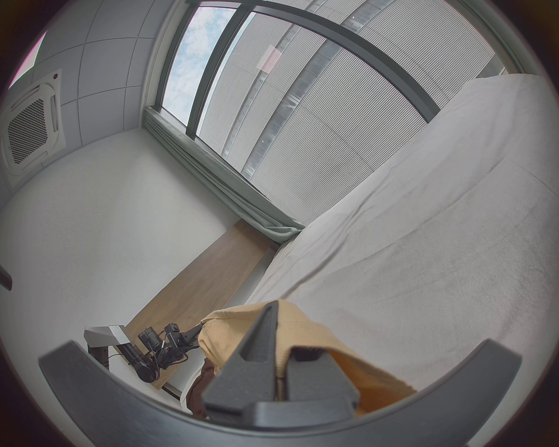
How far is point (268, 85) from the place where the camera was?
883 millimetres

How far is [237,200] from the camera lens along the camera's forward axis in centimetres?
133.2

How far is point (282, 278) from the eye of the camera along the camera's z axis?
2.528 feet

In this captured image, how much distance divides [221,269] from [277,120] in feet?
3.98

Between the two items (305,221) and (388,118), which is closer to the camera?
(388,118)

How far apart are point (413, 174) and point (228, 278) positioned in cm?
124.2

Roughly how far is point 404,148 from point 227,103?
1390 mm

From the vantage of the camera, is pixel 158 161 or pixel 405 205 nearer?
pixel 405 205

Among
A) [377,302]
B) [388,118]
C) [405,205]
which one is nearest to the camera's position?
[377,302]

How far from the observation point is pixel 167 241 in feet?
3.33

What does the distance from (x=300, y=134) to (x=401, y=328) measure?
1.16m

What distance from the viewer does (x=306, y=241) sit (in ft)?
3.12

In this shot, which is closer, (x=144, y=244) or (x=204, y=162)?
(x=144, y=244)

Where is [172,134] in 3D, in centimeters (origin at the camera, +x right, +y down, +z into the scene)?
(-114.9, -96.2, 126.5)

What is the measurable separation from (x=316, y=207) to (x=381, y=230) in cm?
83.1

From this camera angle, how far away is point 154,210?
1.08m

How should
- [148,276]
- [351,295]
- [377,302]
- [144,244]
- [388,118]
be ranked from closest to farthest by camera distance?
1. [377,302]
2. [351,295]
3. [388,118]
4. [148,276]
5. [144,244]

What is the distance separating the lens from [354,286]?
32.9 cm

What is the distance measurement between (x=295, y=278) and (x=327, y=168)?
0.80 metres

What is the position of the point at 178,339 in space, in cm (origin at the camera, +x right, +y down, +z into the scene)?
(-28.1, 32.3, 30.8)

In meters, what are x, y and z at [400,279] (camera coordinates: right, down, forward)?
(0.234, 0.107, 0.231)

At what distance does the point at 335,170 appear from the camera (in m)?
1.01

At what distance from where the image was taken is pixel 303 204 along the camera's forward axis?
4.091 feet
